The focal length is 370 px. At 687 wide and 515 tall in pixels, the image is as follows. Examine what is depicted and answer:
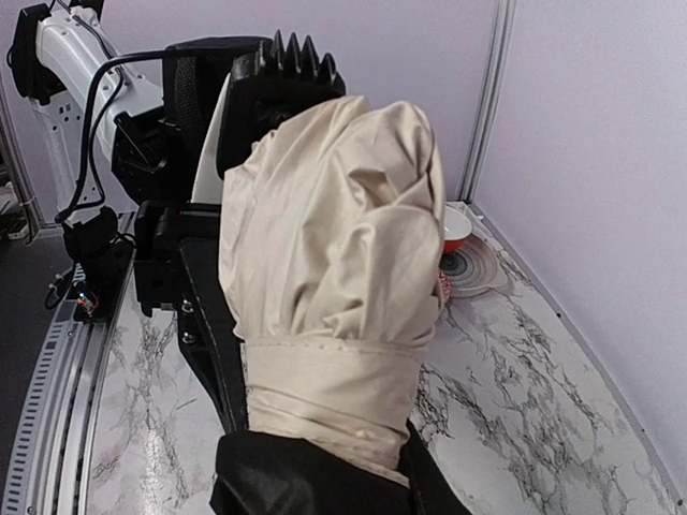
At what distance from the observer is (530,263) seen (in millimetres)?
640

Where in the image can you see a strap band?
[327, 380]

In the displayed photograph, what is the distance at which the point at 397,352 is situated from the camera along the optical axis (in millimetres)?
84

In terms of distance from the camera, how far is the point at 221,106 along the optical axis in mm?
111

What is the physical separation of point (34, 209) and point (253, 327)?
86.0 cm

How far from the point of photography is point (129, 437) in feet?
1.174

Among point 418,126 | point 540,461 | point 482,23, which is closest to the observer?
point 418,126

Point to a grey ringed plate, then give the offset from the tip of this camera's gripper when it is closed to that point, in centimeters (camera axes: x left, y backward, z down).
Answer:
[478, 274], offset (-25.4, -53.0, -1.8)

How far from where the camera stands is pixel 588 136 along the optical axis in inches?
18.27

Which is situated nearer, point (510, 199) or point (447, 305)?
point (447, 305)

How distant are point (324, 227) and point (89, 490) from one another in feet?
1.441

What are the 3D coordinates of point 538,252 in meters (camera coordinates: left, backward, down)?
(-0.377, -0.615, -0.004)

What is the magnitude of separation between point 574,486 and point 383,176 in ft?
1.530

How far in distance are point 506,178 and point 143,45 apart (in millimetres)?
745

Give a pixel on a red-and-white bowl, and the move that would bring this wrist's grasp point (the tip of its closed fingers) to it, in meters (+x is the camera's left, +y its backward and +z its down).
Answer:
(456,230), offset (-0.223, -0.559, -0.097)

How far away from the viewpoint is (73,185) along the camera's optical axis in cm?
41.7

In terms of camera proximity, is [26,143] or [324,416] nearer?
[324,416]

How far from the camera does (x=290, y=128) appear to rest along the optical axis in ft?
0.323

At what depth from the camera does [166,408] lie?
0.397 metres

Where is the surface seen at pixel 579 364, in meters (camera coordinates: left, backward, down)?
(-0.374, -0.464, 0.167)
